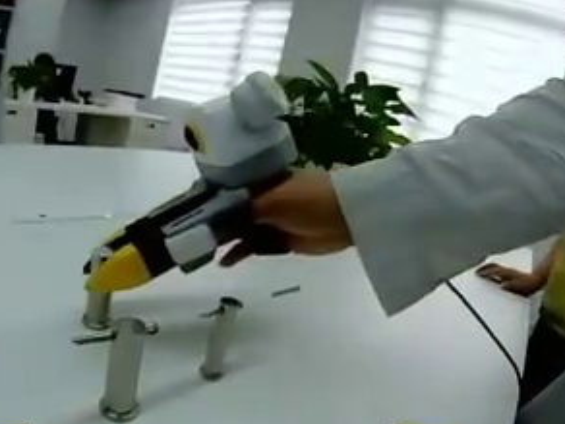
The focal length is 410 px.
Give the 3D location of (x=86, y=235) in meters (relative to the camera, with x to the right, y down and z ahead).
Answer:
(-0.243, 0.026, 0.465)

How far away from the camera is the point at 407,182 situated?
11.57 inches

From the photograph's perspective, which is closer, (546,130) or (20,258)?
(546,130)

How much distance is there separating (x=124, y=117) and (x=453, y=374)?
3.26 metres

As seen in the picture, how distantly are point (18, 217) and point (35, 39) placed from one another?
5192 mm

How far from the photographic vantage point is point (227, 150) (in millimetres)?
281

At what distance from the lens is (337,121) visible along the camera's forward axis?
91.1cm

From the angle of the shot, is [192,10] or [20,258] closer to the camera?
[20,258]

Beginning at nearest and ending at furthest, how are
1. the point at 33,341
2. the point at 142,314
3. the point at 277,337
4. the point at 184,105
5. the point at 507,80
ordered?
the point at 33,341 < the point at 142,314 < the point at 277,337 < the point at 507,80 < the point at 184,105

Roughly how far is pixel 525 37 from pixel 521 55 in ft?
0.41

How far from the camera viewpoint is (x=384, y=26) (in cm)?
260.8

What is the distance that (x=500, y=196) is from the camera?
277 mm

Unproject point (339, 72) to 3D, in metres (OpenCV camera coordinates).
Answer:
(0.436, -0.999, 2.811)

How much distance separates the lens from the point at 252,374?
0.29m

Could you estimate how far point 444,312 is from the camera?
55.3cm

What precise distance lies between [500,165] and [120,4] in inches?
223.35

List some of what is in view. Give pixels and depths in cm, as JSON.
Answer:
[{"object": "leafy plant", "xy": [341, 121], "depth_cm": 91.0}, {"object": "white sleeve", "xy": [525, 169], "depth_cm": 27.3}]

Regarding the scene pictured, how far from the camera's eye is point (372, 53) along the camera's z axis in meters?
2.67
